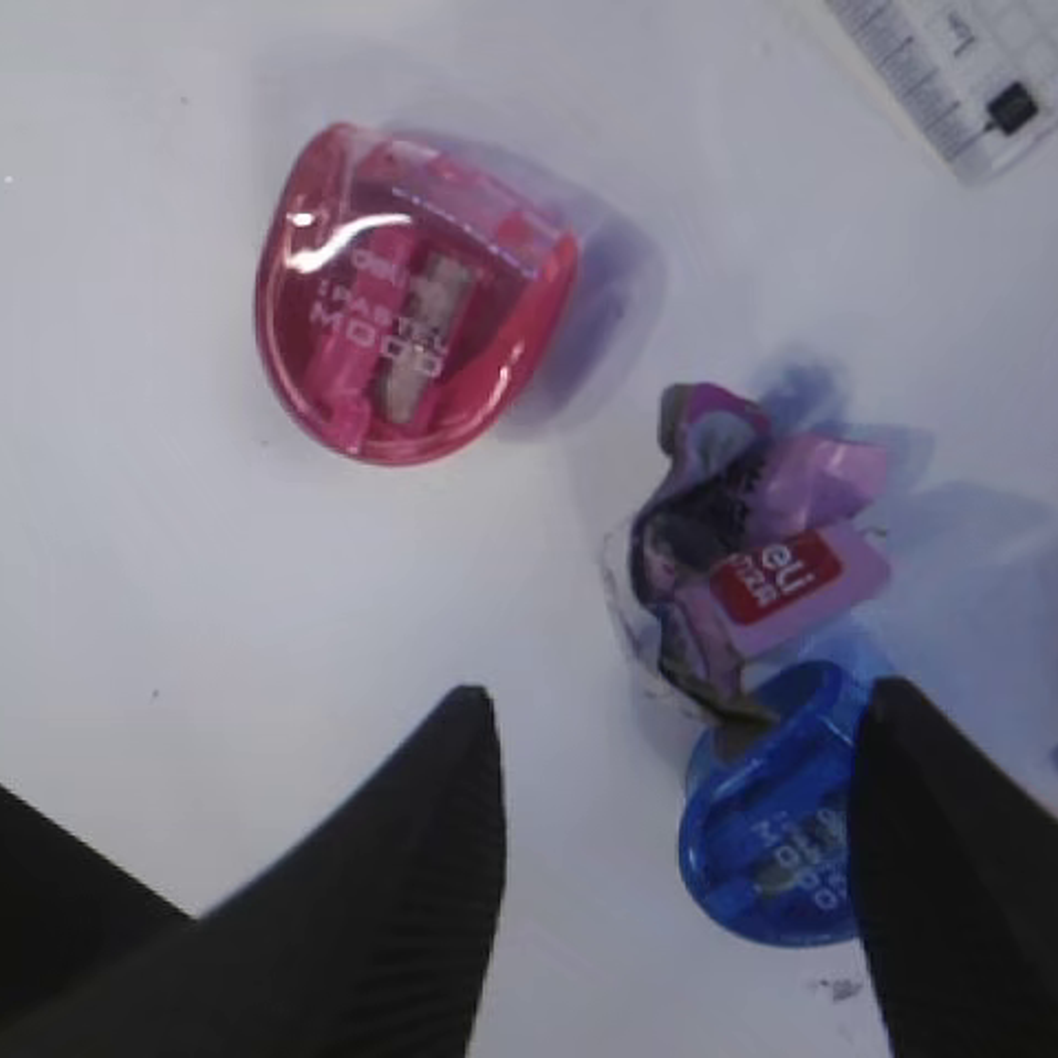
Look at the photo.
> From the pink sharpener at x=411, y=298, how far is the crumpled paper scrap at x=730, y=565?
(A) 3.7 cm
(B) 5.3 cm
(B)
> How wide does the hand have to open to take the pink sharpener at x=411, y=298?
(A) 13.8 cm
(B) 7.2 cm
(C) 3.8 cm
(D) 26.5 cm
(C)
